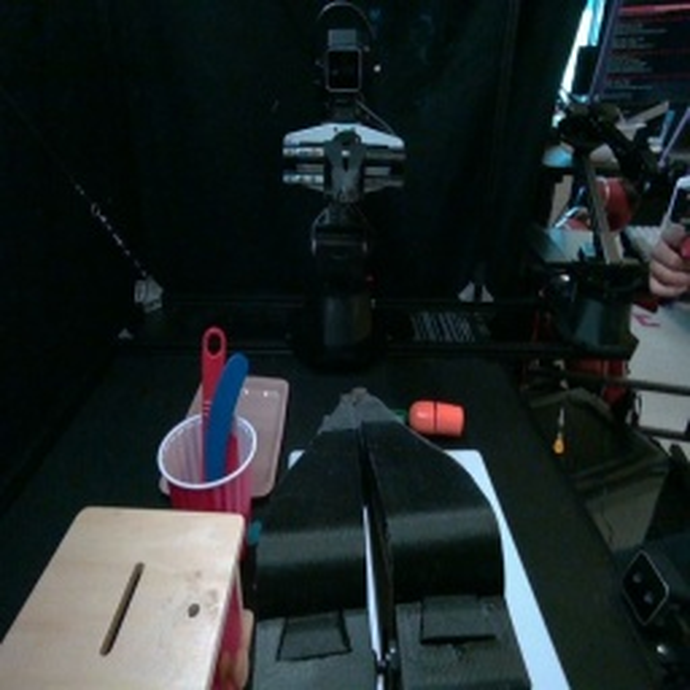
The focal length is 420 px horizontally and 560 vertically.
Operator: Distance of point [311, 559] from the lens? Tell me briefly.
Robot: Judging by eye, point [311, 559] is 71 mm from the camera.
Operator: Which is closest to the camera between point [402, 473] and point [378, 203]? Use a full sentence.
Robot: In the comparison between point [402, 473] and point [378, 203], the closer to the camera is point [402, 473].
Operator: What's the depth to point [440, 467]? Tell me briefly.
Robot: Along the camera's viewing axis, point [440, 467] is 92 mm out.
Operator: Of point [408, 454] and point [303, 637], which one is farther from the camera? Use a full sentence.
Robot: Between point [303, 637] and point [408, 454], the more distant from the lens is point [408, 454].
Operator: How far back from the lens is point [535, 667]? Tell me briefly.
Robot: The distance between the lens and point [535, 667] is 65 mm.
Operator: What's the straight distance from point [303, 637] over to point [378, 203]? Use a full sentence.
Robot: The actual distance between point [303, 637] and point [378, 203] is close to 822 mm.
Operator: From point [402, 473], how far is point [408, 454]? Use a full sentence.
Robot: The segment joining point [402, 473] and point [408, 454] has a length of 9 mm.
